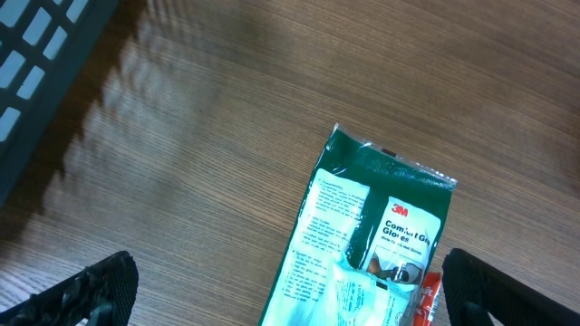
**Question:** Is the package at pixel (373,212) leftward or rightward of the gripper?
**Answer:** right

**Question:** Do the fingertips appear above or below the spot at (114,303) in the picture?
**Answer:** above

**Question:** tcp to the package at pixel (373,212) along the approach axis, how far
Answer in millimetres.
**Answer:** 152 millimetres

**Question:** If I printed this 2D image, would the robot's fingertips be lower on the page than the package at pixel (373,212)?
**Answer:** yes

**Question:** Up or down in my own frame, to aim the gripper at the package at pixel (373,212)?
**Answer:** down

